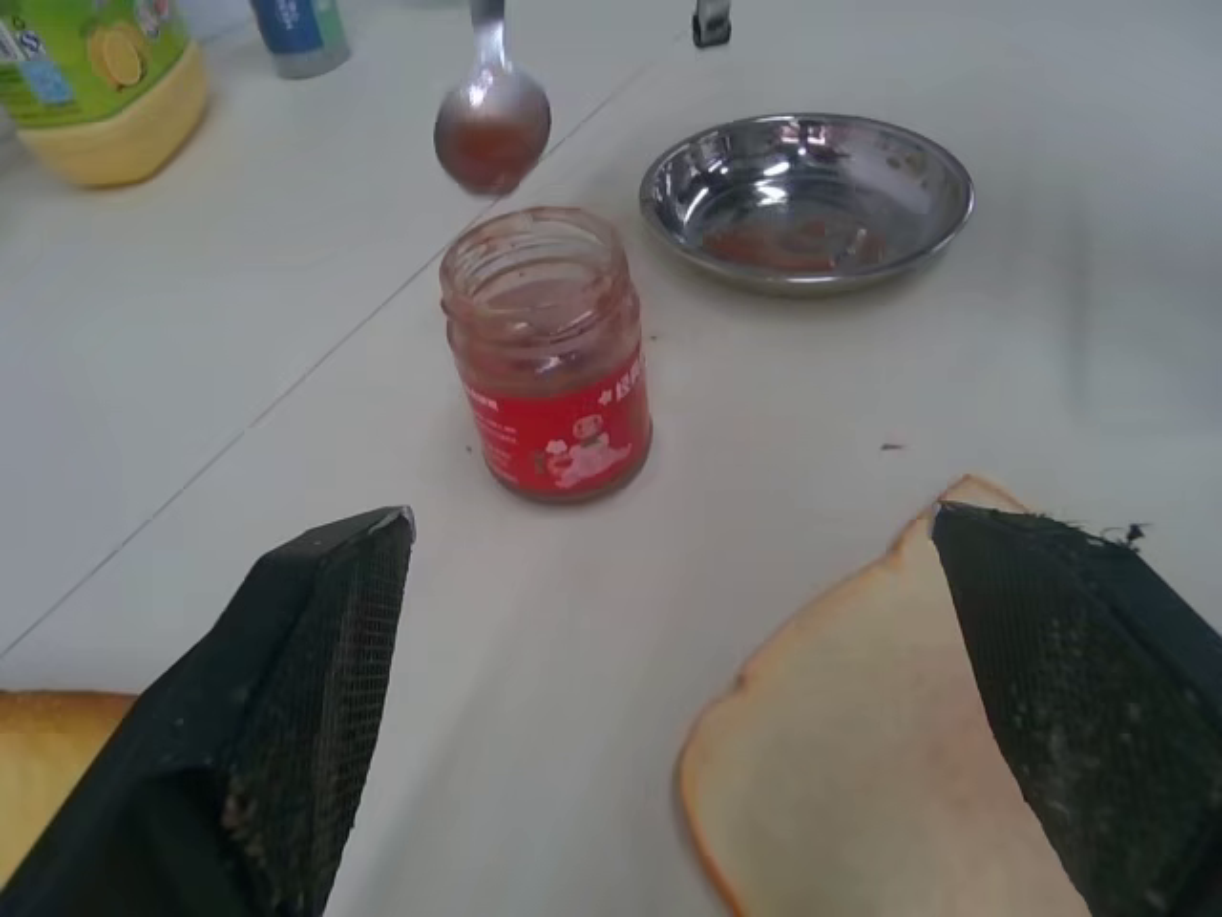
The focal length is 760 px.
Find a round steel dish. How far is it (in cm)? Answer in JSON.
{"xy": [791, 205], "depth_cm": 35.6}
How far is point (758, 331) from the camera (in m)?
0.300
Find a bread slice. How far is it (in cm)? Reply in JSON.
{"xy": [850, 791], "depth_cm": 17.0}
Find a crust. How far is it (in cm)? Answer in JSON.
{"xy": [969, 488], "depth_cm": 22.5}
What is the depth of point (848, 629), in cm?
19.6
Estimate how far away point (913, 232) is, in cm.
32.3
